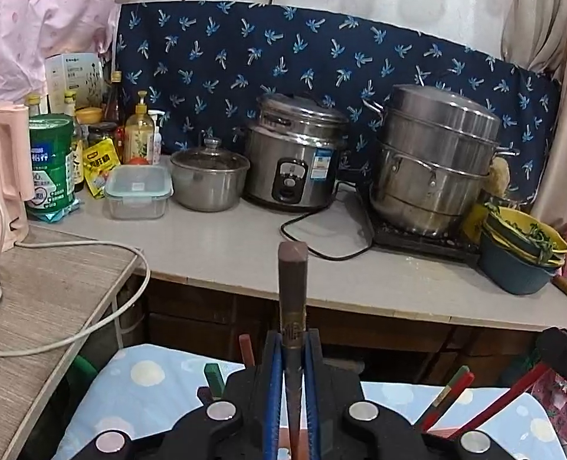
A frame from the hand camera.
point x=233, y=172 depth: 78.4 centimeters.
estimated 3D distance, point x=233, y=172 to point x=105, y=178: 32.4 centimeters.
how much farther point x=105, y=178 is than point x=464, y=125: 13.3 centimeters.
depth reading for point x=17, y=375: 30.1 centimeters.
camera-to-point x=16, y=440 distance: 23.5 centimeters.
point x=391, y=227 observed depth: 80.2 centimeters.
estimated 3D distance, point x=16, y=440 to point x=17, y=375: 8.6 centimeters.
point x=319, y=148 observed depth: 81.5 centimeters.
